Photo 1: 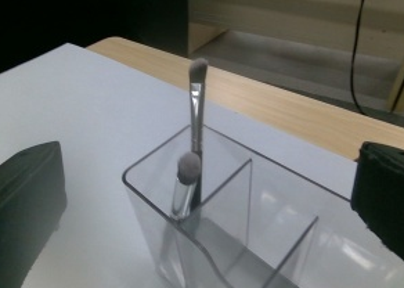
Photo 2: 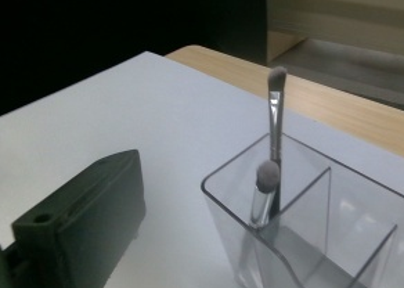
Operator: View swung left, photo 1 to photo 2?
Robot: yes
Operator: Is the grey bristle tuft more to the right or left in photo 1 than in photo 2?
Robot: left
